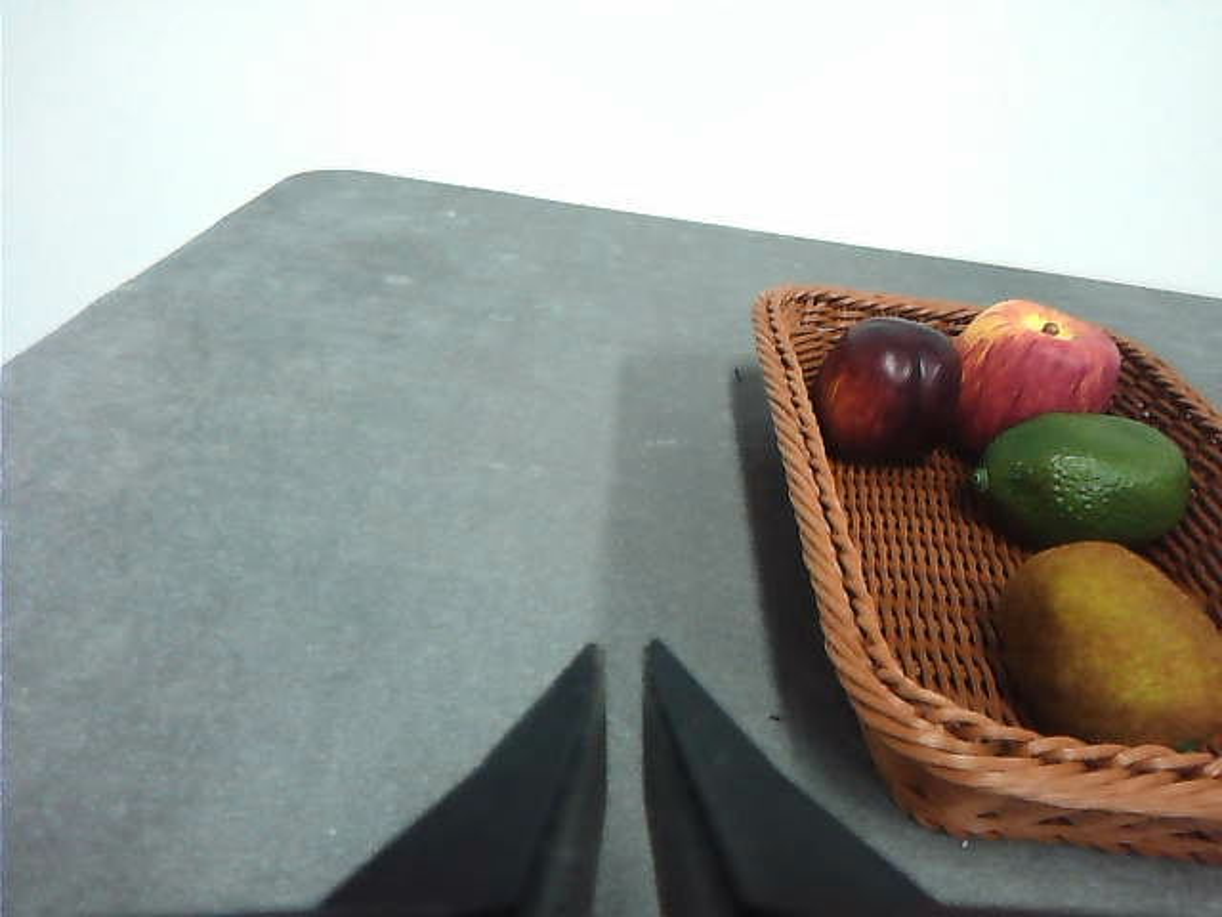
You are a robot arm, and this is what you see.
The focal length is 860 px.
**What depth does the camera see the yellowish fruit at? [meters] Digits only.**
0.248

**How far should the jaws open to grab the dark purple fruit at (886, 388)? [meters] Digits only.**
0.059

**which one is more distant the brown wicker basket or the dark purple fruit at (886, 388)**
dark purple fruit

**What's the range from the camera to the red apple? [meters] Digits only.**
0.368

